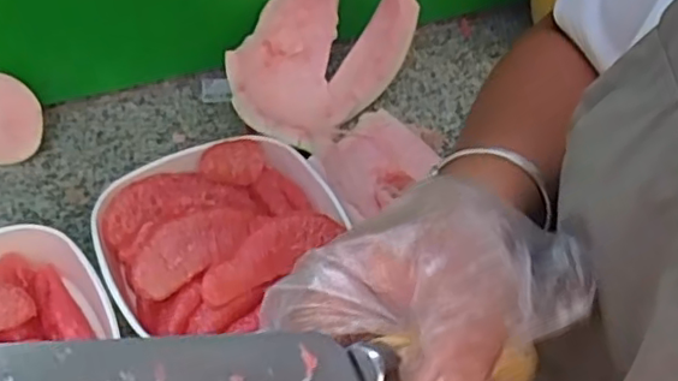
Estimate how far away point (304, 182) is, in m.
0.485
